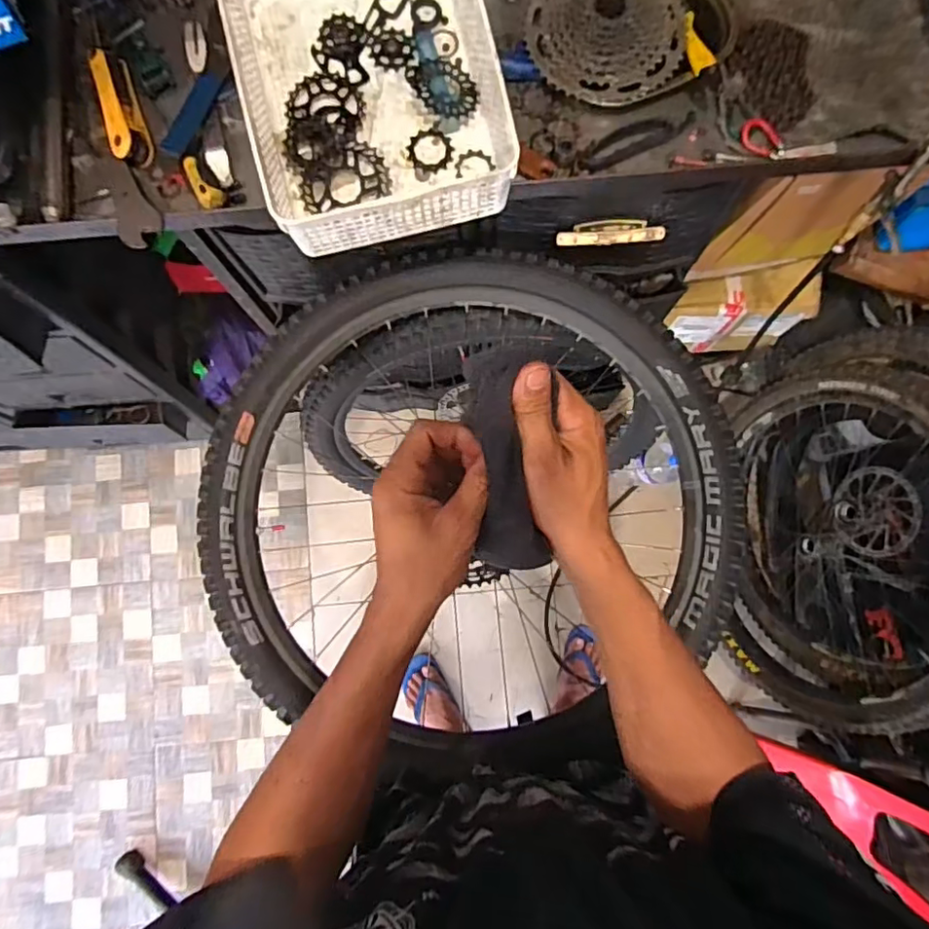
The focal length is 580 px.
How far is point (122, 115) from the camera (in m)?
0.635
